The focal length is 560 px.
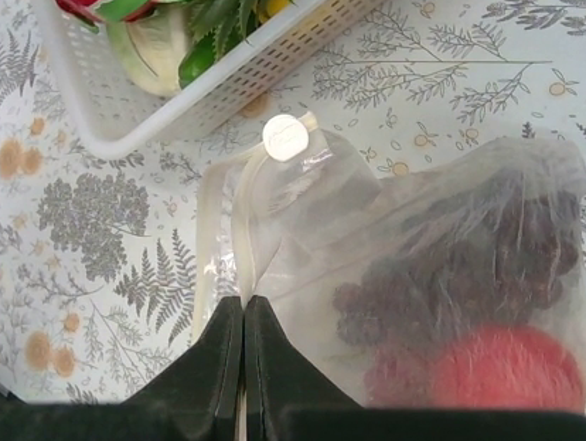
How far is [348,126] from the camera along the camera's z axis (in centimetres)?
42.4

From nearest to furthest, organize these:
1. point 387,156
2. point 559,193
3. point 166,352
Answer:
point 559,193 < point 387,156 < point 166,352

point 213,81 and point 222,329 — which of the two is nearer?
point 222,329

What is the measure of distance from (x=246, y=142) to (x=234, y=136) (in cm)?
1.5

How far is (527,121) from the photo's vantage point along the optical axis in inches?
14.50

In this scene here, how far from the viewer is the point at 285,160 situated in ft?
0.65

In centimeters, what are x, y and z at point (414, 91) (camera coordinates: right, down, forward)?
(8.5, -9.1, 40.5)

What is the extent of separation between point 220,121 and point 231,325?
36.1 centimetres

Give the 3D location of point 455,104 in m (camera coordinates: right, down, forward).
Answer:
(0.110, -0.079, 0.390)

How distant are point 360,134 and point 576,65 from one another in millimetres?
143

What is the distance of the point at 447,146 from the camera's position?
1.274ft

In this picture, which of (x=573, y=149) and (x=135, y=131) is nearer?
(x=573, y=149)

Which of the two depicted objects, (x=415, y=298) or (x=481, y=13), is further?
(x=481, y=13)

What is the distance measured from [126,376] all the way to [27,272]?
6.93 inches

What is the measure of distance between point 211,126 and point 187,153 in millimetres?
44

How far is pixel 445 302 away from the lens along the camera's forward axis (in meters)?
0.33

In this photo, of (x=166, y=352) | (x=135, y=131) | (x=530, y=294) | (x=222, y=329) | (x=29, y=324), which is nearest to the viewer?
(x=222, y=329)

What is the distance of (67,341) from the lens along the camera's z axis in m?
0.53

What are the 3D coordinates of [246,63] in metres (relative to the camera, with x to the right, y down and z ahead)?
(-0.031, -0.105, 0.374)

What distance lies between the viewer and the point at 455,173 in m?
0.38

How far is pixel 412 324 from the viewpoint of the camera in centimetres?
32.8

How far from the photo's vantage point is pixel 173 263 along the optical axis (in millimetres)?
481

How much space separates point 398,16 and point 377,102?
65 millimetres
